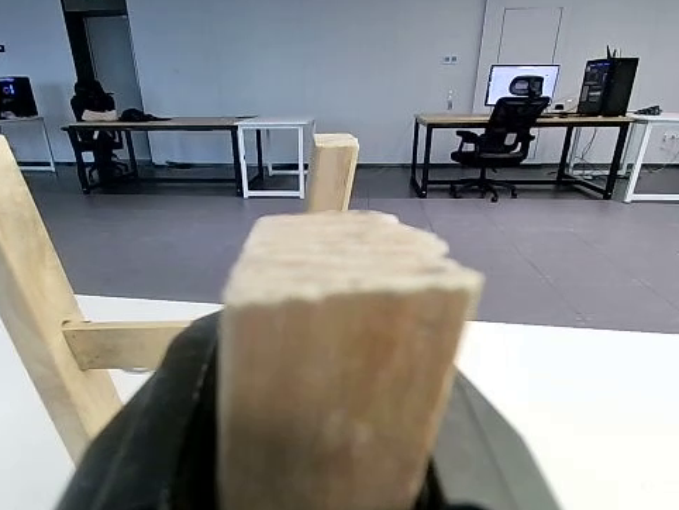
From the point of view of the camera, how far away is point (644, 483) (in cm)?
26.2

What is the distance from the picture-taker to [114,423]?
0.06 meters

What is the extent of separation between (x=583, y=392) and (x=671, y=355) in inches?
3.90

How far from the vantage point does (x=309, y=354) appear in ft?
0.19

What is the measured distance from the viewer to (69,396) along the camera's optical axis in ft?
0.55

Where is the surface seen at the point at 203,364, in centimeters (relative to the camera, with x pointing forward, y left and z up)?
(7.0, 2.3, -1.8)

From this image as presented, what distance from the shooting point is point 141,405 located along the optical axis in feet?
0.21

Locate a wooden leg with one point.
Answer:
[334,319]

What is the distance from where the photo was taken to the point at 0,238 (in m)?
0.14

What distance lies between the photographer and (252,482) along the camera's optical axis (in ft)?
0.20

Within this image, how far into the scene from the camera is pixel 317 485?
60 millimetres

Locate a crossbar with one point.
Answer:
(135, 341)

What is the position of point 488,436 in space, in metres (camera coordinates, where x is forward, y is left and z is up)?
(0.065, -0.022, -0.027)
